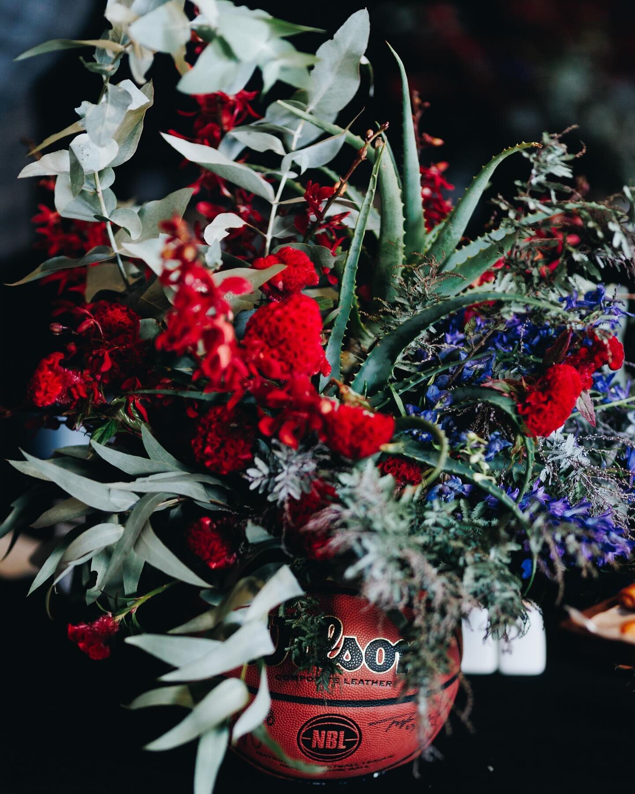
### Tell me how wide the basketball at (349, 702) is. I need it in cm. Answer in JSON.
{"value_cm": 23.8}

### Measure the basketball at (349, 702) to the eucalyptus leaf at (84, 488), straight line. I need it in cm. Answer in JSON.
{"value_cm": 32.5}

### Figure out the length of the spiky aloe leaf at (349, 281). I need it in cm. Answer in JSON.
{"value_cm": 23.0}

